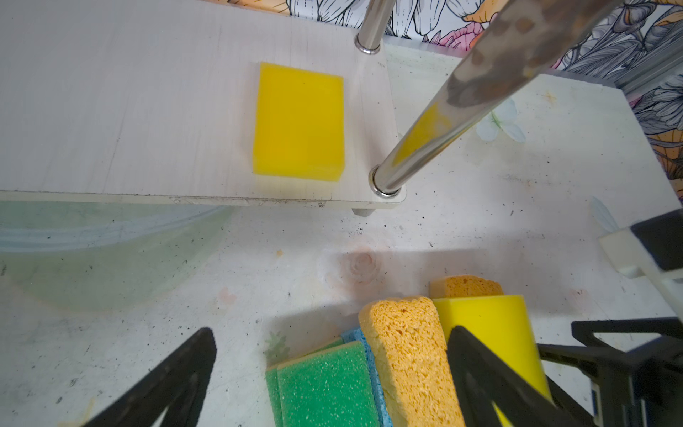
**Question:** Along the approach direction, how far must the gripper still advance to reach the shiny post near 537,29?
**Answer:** 4.6cm

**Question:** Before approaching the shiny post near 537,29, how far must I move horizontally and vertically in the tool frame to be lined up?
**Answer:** 7.9cm right, 10.3cm up

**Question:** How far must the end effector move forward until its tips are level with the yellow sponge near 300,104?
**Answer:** 14.7cm

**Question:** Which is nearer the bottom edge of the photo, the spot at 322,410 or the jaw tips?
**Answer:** The spot at 322,410

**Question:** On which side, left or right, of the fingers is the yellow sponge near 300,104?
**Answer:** Left

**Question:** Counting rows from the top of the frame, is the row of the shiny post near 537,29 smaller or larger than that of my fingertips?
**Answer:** Smaller

